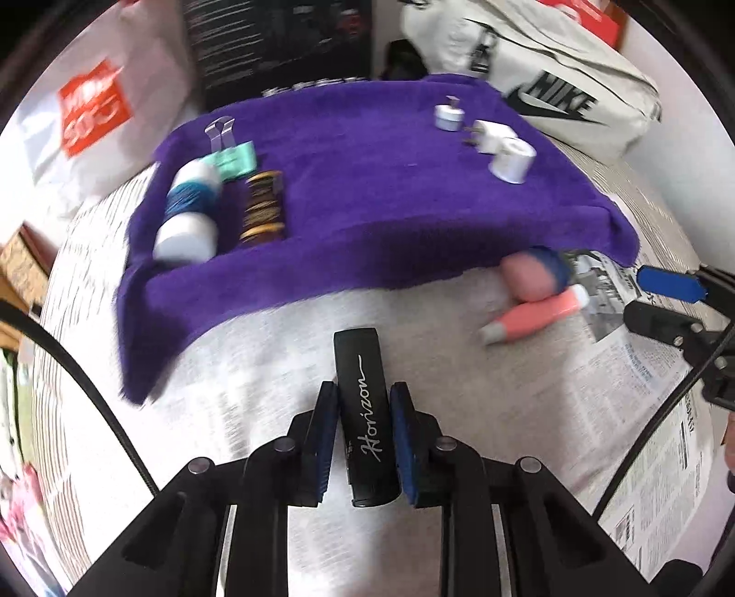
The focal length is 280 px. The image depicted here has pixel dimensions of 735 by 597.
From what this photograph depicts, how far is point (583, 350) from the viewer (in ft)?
0.44

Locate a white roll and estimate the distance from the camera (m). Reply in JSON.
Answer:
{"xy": [512, 158], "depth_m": 0.170}

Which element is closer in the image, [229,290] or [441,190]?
[229,290]

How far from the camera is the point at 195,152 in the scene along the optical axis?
0.19m

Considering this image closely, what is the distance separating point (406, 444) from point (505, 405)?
0.07 meters

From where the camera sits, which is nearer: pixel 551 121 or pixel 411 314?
pixel 411 314

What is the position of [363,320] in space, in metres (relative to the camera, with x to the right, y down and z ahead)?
(0.000, 0.001, 0.143)

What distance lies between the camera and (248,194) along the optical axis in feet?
0.54

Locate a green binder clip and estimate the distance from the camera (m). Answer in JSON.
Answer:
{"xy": [231, 155], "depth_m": 0.175}

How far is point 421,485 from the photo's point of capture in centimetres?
6.7

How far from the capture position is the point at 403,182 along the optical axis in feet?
0.59

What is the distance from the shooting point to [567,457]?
0.353 ft

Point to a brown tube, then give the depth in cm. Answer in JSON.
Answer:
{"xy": [264, 209], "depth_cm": 15.6}

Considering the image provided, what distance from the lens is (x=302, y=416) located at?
3.81 inches

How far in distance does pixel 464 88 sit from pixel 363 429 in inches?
13.10

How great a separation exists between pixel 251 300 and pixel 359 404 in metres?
0.07

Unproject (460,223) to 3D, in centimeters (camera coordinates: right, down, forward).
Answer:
(4.6, -4.5, 12.3)

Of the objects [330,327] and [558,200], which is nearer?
[330,327]

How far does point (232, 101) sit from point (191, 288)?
277mm

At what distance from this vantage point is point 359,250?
0.12 metres

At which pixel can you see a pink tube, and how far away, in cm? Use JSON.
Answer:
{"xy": [535, 316], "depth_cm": 13.0}

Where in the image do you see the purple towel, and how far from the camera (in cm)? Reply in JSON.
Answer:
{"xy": [367, 193], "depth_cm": 17.4}
